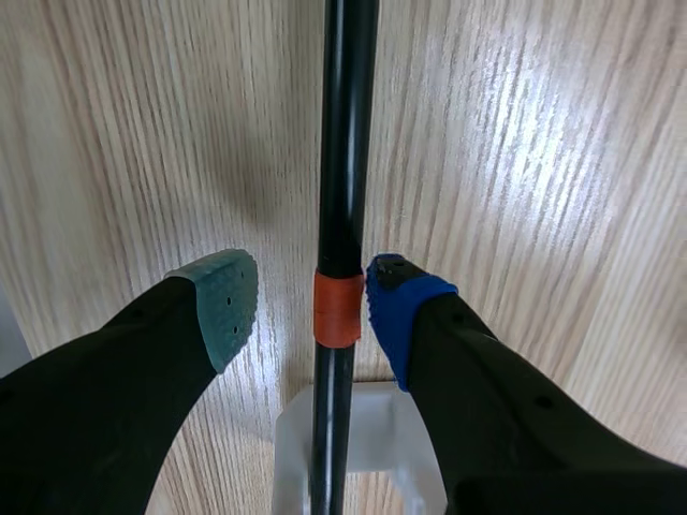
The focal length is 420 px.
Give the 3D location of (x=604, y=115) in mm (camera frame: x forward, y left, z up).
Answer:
(120, -73, 40)

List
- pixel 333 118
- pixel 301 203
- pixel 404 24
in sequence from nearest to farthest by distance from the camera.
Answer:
pixel 333 118, pixel 404 24, pixel 301 203

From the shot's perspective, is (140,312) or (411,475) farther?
(411,475)

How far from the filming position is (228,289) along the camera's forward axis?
90 millimetres

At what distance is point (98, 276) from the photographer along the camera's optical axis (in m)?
0.13

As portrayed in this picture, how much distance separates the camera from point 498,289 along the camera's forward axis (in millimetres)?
146

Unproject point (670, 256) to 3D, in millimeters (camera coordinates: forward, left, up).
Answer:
(144, -111, -1)

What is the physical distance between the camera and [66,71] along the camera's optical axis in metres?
0.10

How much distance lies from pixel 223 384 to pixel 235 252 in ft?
0.25

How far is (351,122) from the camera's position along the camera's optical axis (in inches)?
3.21

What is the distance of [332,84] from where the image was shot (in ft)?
0.26

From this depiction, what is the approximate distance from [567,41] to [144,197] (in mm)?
124

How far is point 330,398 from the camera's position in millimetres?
105

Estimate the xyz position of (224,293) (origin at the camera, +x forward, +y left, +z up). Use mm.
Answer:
(89, 27, -8)

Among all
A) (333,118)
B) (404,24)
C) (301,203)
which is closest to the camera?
(333,118)

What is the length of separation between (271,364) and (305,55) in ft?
0.34

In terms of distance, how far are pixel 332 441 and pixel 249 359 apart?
53 mm

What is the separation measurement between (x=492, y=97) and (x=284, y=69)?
0.06m

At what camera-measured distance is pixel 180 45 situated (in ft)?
0.34

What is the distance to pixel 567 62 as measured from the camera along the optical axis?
0.11m

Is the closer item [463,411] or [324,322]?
[463,411]

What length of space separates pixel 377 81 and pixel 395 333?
0.07 m

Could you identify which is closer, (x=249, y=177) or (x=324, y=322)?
(x=324, y=322)
